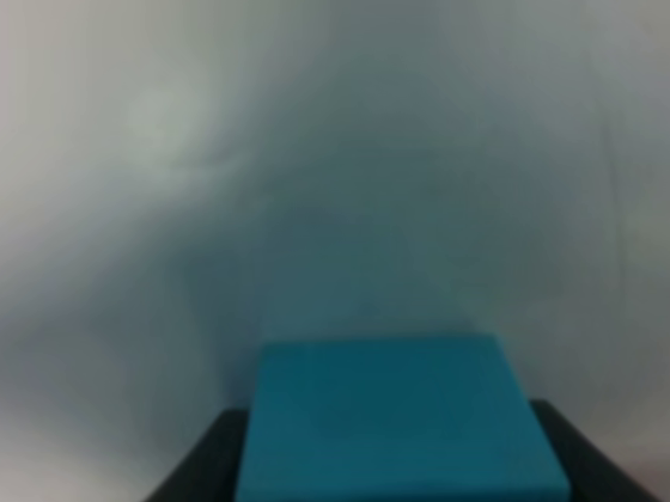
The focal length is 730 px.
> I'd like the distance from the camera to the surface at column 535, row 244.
5.2 inches
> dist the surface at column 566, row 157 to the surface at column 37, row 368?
4.0 inches
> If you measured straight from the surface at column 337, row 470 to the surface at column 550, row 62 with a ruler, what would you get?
2.9 inches
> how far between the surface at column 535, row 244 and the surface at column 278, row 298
1.9 inches
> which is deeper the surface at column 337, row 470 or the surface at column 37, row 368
the surface at column 37, row 368
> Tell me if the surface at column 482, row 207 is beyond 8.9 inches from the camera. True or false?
false
